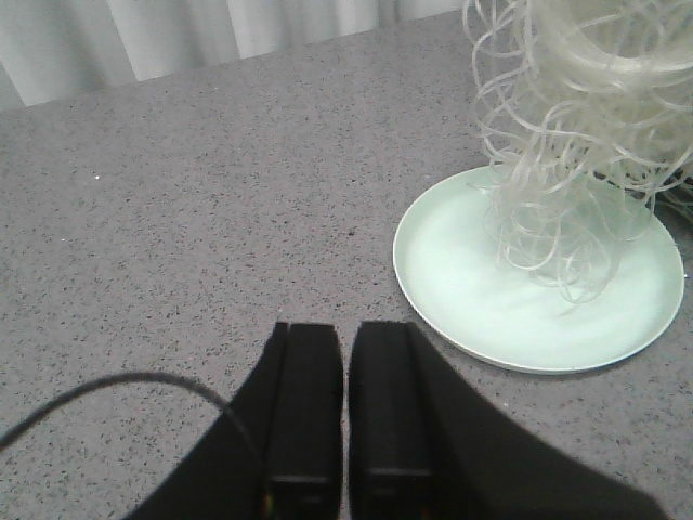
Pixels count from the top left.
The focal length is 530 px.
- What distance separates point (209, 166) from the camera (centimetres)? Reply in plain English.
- Looking through the camera, point (209, 166) is about 50.5 centimetres away.
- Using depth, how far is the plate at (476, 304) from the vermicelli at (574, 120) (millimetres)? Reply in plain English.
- distance from the plate at (476, 304) to the vermicelli at (574, 120) is roughly 131 millimetres
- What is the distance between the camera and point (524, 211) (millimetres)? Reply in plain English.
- Measured from the camera, point (524, 211) is 381 millimetres away.
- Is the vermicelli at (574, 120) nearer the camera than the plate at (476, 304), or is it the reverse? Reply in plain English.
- The vermicelli at (574, 120) and the plate at (476, 304) differ in depth, and the closer of them is the vermicelli.
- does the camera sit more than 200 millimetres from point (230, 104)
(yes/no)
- Yes
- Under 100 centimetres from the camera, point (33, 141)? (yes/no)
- Yes
